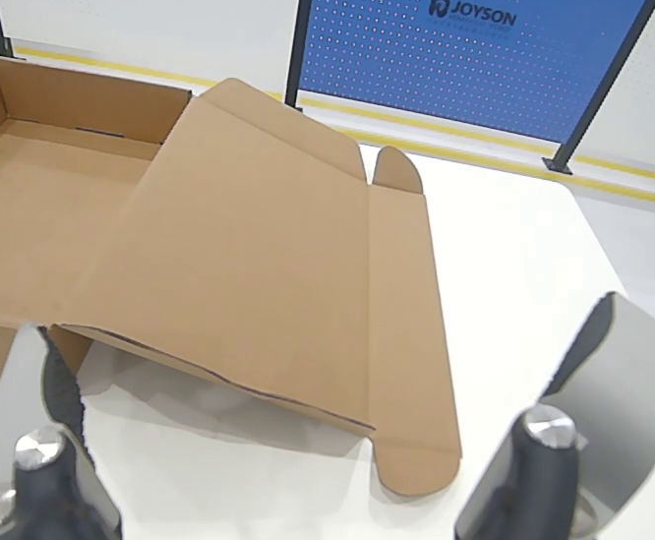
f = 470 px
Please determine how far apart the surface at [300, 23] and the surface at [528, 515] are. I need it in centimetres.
247.4 cm.
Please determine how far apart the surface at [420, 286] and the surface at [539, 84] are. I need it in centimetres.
236.0 cm.
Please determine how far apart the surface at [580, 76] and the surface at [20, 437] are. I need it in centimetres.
276.6 cm.
